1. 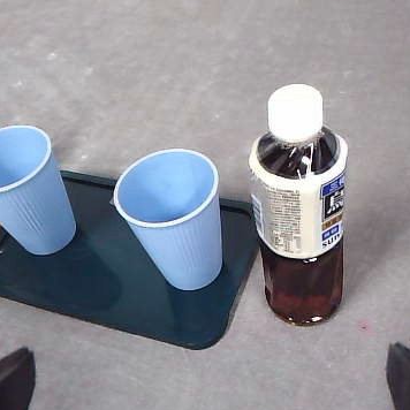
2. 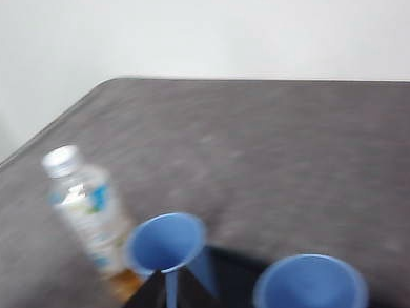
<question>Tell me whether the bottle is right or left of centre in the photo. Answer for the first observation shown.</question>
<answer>right</answer>
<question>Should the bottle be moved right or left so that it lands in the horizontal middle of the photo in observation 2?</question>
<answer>right</answer>
